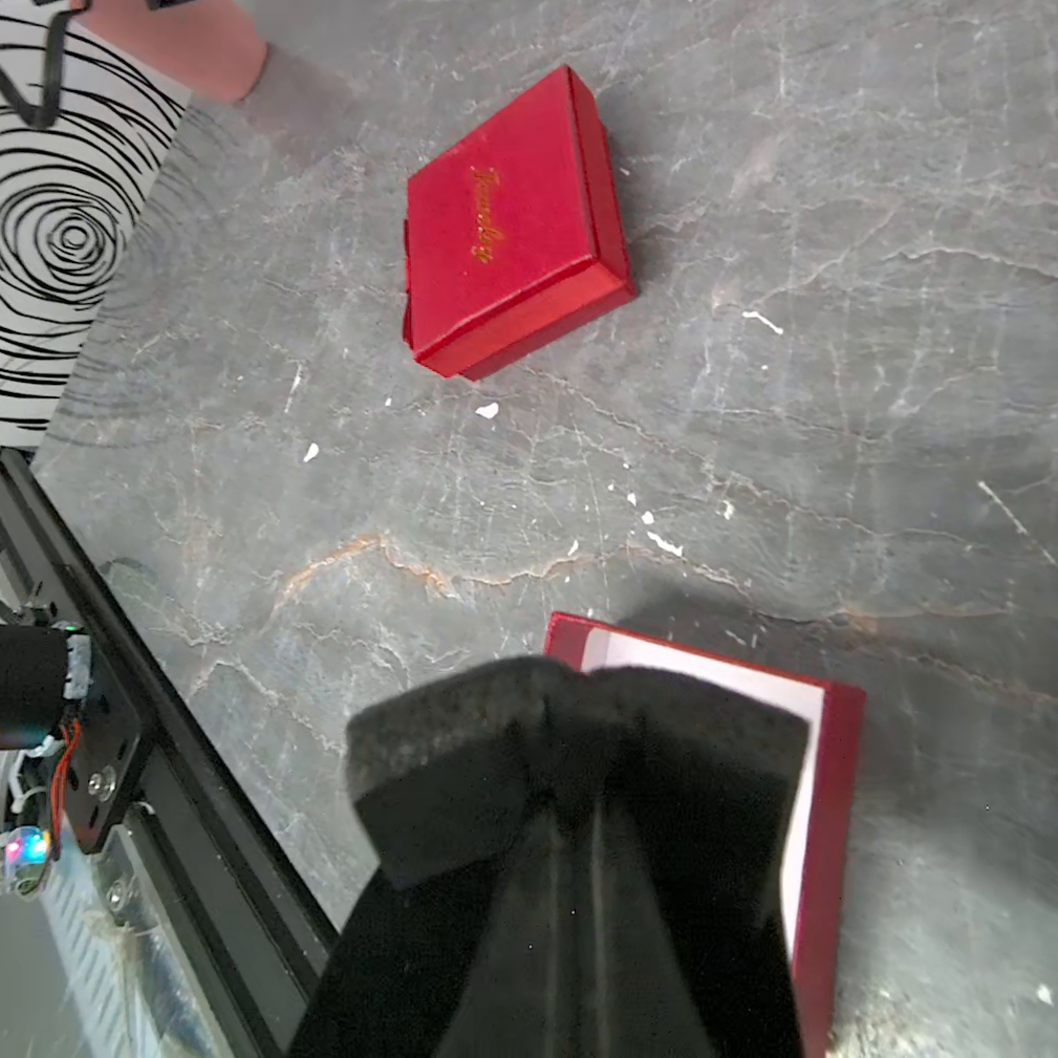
Query: I'd like to know the width of the red jewelry box at 511,238. Roughly is fine.
Result: 89 mm.
